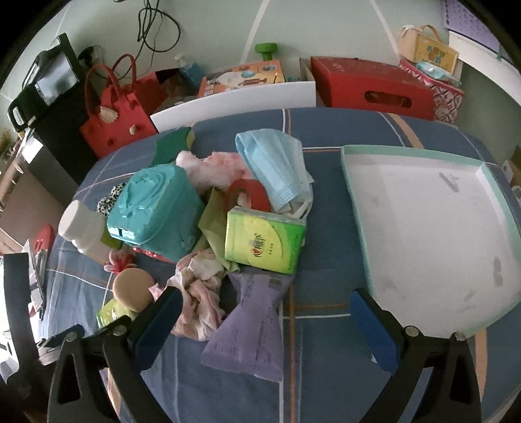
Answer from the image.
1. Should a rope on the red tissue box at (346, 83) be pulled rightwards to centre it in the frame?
no
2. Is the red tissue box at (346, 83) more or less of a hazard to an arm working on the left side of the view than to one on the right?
less
